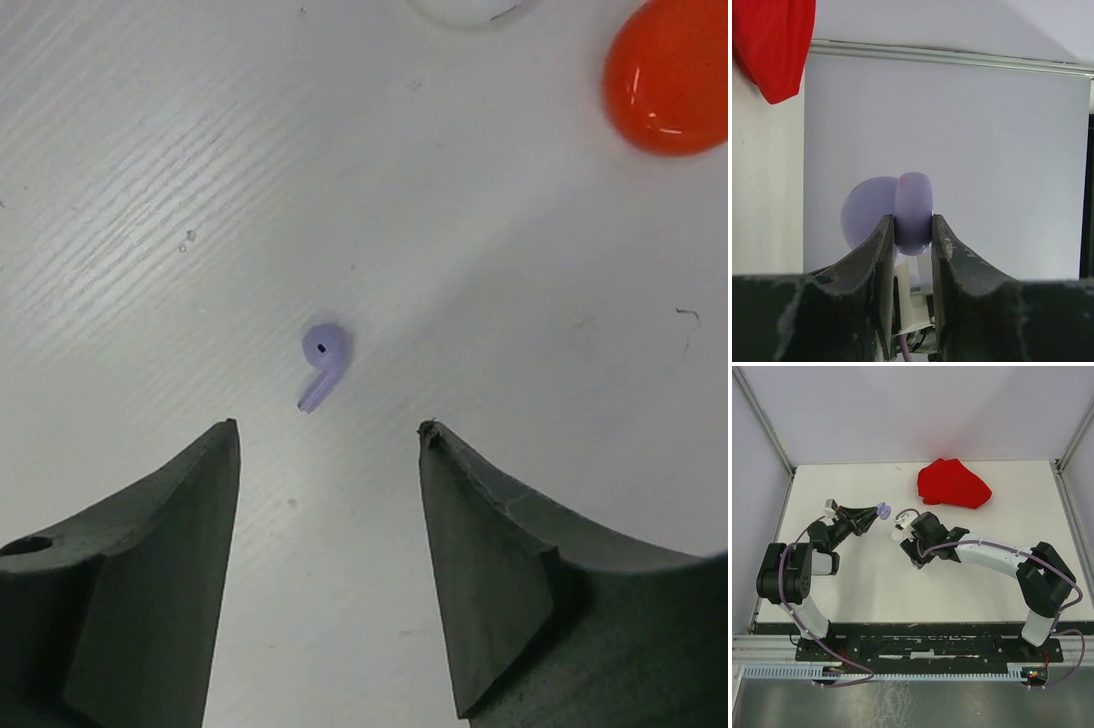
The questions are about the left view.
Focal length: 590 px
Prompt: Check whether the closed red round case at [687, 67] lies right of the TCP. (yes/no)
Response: Yes.

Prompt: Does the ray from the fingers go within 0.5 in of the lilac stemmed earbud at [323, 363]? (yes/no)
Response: No.

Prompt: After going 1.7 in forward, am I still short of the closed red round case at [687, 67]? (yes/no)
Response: Yes.

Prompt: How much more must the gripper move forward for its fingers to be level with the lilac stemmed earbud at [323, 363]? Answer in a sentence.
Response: The fingertips would draw level with the lilac stemmed earbud at [323, 363] after a forward move of 48 mm.

